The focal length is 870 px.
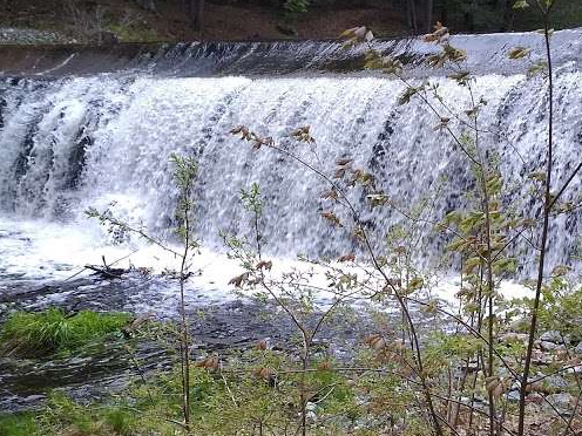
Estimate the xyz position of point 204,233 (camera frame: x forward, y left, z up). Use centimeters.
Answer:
(1104, 106, -21)

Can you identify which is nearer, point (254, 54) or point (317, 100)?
point (317, 100)

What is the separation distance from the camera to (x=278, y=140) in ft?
36.3

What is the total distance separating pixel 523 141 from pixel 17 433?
5776mm

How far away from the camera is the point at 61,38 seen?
67.2ft

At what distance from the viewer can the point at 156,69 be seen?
15411 mm

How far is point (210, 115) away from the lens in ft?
39.9

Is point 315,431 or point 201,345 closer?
point 315,431

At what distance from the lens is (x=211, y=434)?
4851mm

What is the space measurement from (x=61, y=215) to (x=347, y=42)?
412 inches

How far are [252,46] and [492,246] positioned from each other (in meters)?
13.6

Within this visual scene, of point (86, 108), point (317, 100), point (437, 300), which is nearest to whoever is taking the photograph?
point (437, 300)

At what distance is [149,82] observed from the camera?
1380cm

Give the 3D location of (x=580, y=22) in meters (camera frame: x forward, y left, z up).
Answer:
(21.03, -7.07, 4.77)

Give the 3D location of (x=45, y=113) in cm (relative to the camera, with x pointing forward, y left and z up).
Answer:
(1430, 384, 163)

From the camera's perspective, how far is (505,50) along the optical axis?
11.7 meters

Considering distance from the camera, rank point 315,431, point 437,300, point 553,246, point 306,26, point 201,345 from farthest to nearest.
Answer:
point 306,26, point 553,246, point 201,345, point 315,431, point 437,300

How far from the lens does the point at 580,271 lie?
7260 millimetres

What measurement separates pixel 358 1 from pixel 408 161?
20.1 meters

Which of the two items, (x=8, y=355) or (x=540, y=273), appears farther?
(x=8, y=355)

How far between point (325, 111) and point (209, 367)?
801cm

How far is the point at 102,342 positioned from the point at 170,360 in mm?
927

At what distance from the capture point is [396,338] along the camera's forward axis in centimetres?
332
